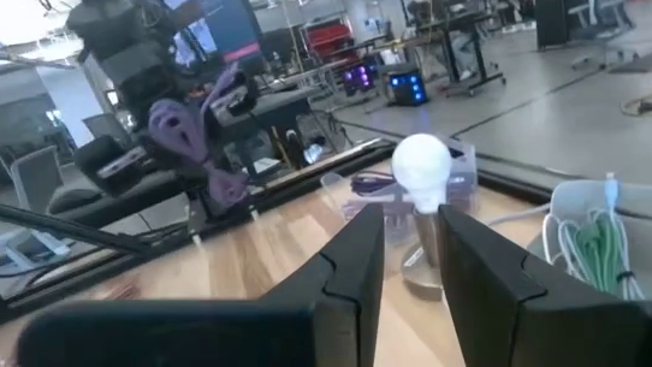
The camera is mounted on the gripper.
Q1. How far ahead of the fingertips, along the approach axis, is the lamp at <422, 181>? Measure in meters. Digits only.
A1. 0.239

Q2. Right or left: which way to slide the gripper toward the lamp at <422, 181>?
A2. right

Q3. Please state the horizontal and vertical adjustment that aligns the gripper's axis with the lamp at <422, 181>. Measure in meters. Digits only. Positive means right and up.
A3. [0.035, -0.099]

